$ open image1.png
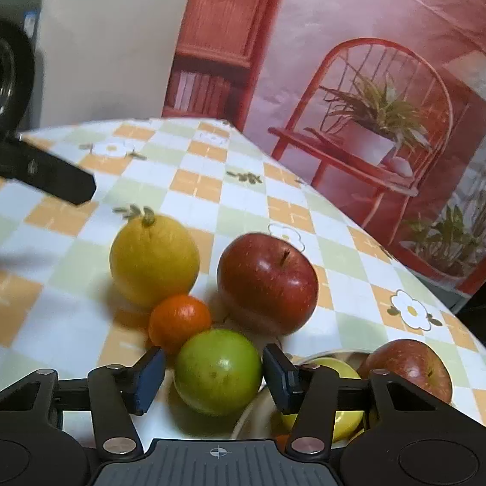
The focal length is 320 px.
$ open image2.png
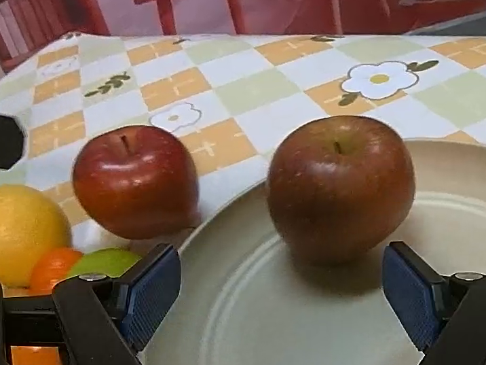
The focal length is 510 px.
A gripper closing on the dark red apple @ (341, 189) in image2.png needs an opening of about 6.3 centimetres.
